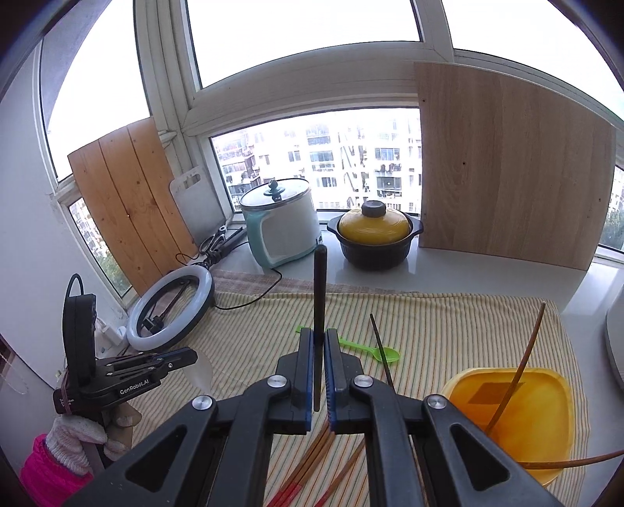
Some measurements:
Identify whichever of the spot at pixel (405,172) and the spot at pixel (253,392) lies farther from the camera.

spot at pixel (405,172)

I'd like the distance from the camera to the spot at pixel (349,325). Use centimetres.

38.6

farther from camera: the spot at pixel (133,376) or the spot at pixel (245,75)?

spot at pixel (245,75)

